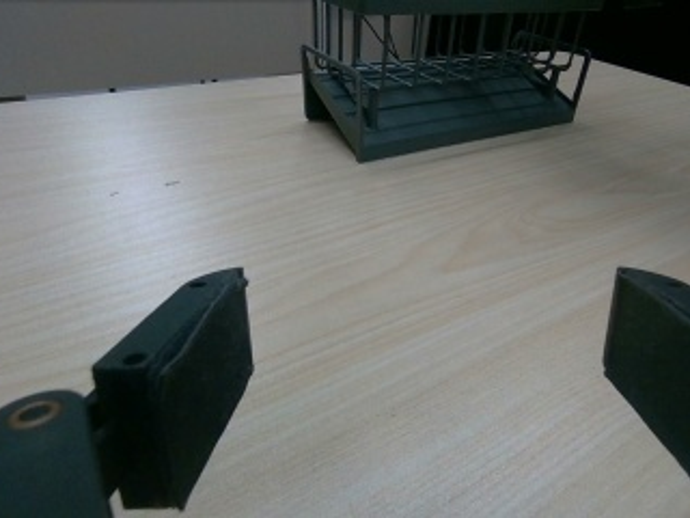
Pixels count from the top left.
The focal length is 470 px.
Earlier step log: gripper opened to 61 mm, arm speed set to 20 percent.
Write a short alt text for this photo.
A robot gripper's open dark fingers face a light wood-grain table with a dark wire rack standing toward the back.
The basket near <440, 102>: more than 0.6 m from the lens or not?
no
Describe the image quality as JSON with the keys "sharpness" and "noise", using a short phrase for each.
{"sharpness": "somewhat soft", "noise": "some visible grain"}
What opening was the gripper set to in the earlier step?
The gripper was opened to 61 mm.
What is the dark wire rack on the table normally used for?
It is normally used for holding items such as dishes, often while they drain and dry.
